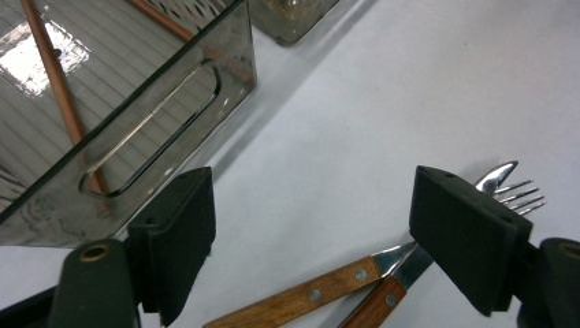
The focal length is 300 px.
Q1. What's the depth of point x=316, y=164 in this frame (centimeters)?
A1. Looks like 19.0 cm.

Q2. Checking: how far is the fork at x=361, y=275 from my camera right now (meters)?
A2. About 0.161 m from the camera.

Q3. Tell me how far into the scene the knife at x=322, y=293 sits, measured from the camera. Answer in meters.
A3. Estimated at 0.157 m.

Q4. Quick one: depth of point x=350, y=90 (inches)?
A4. Its depth is about 8.2 in.

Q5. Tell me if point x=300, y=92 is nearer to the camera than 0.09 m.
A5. no

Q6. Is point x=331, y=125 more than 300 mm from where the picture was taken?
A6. no

